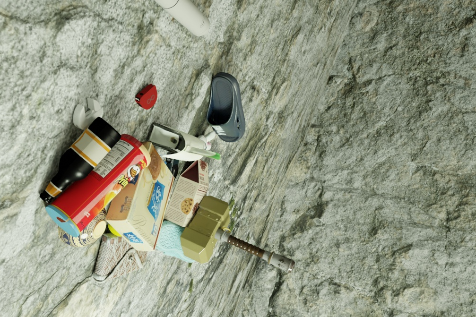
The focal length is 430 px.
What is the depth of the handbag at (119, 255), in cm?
110.5
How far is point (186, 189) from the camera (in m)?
1.312
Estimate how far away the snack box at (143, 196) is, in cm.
100.4
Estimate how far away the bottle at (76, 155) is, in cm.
80.3
